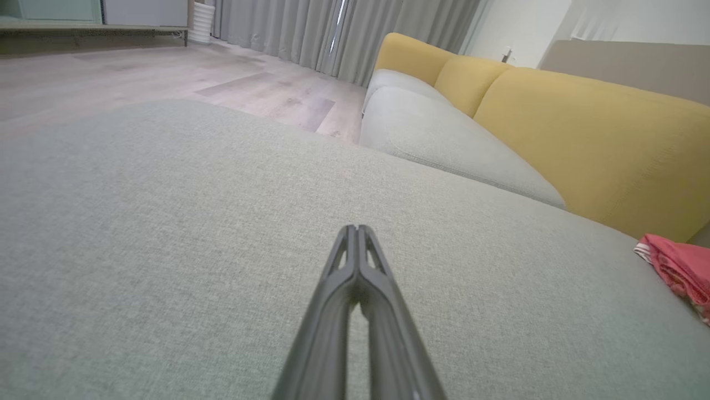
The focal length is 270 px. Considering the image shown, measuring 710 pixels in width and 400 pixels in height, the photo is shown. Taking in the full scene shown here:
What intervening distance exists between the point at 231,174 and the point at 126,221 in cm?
9.9

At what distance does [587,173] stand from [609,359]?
723 mm

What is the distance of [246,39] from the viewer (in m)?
3.228

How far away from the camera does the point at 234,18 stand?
10.225ft

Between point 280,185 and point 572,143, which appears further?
point 572,143

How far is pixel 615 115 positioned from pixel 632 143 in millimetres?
117

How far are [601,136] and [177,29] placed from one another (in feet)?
9.554

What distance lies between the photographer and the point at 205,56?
2.275 metres

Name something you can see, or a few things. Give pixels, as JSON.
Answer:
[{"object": "garment", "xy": [679, 269]}]

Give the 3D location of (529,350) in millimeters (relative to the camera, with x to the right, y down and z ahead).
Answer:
(135, 108, 204)

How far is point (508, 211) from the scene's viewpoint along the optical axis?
39.2 centimetres

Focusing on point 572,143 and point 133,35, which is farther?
point 133,35

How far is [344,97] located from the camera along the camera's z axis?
2.570m

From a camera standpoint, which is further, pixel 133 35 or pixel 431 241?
pixel 133 35

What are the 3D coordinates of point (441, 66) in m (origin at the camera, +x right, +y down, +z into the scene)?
(0.801, -1.340, 2.475)

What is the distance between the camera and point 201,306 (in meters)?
0.161

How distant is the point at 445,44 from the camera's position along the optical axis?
3.158m

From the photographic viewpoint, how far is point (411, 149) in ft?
2.179
